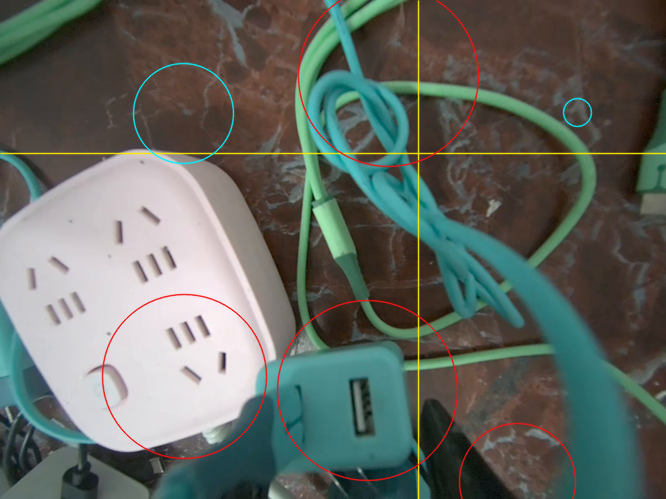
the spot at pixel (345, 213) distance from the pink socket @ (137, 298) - 82mm
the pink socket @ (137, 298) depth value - 104mm
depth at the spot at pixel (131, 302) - 104mm
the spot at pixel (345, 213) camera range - 117mm
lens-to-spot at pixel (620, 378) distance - 111mm
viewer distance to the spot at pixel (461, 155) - 106mm
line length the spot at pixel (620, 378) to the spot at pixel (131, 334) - 194mm
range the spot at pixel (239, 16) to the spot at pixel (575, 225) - 150mm
